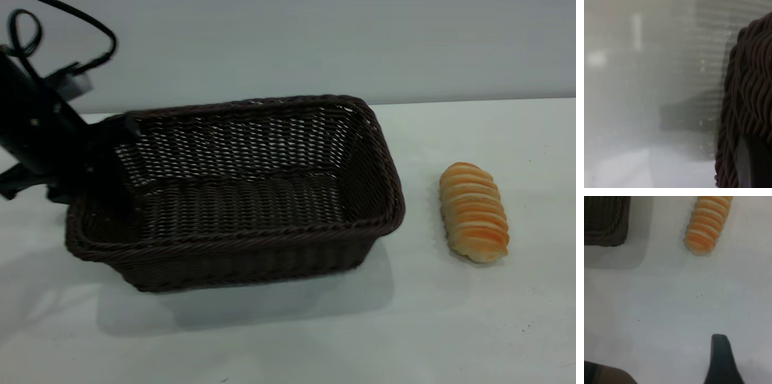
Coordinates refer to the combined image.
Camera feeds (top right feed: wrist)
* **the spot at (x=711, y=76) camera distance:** 7.8in
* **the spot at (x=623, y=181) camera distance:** 7.6in
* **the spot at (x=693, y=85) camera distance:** 7.7in
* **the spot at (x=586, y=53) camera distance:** 6.3in
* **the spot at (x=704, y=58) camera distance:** 7.6in
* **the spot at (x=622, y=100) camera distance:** 6.9in
